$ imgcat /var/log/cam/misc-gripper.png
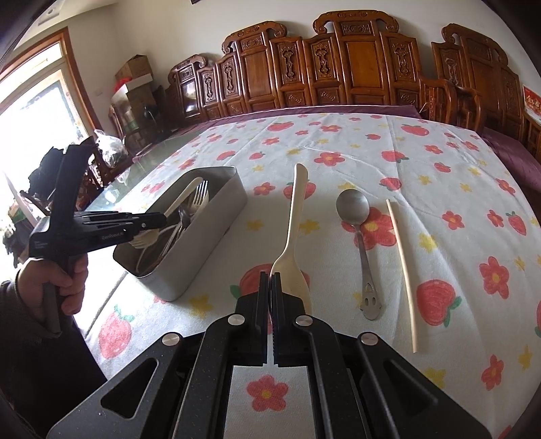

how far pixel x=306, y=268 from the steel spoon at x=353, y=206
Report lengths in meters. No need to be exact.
That's roughly 0.10 meters.
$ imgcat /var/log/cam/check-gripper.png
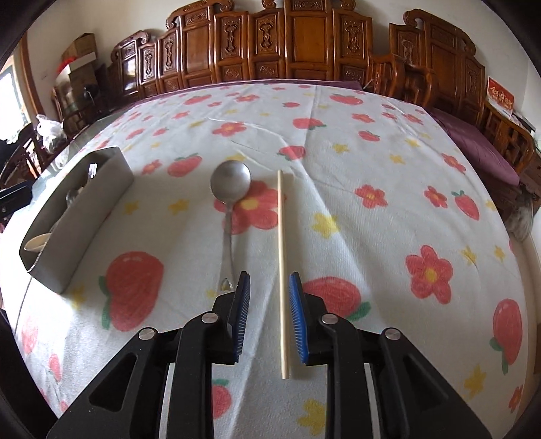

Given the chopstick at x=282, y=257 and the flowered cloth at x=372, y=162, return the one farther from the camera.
Looks like the flowered cloth.
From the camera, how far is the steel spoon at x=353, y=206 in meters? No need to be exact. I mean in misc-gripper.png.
The steel spoon at x=353, y=206 sits about 0.24 meters away.
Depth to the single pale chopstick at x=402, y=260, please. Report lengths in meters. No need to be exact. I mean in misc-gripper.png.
The camera is 0.18 meters from the single pale chopstick at x=402, y=260.
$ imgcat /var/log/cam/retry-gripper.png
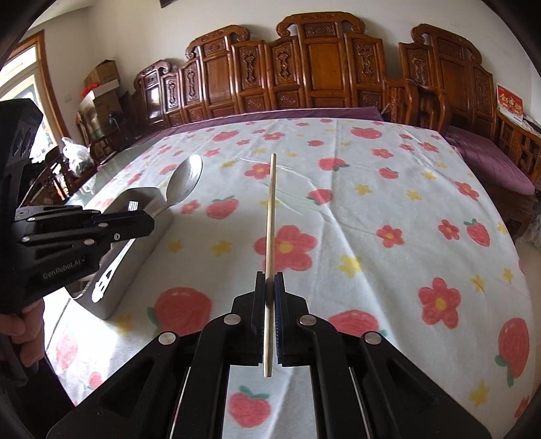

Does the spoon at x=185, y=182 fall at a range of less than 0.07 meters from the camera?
No
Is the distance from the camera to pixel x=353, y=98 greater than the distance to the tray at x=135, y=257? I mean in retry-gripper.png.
Yes
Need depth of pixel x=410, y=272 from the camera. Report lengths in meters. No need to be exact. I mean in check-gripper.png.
It's 0.14 meters away.
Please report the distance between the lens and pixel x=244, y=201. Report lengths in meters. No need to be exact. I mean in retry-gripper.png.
0.30 meters or so.
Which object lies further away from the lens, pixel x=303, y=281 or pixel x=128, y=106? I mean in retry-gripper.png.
The more distant is pixel x=128, y=106.
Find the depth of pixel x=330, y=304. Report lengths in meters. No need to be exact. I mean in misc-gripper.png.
Depth: 0.17 meters.
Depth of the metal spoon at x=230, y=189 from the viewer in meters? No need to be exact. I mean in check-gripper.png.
About 0.20 meters from the camera.
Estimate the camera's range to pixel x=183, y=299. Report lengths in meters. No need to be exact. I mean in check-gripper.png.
Around 0.14 meters.
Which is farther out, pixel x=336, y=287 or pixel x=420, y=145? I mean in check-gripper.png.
I'd go with pixel x=420, y=145.
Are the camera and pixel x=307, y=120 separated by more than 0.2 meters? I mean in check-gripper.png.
Yes
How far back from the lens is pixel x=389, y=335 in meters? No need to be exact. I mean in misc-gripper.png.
0.14 meters.
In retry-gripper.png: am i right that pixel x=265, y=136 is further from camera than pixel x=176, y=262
Yes
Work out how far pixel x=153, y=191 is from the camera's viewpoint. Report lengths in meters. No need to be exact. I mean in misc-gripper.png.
I'd estimate 0.47 meters.
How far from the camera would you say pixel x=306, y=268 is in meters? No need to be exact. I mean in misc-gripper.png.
Somewhere near 0.21 meters.
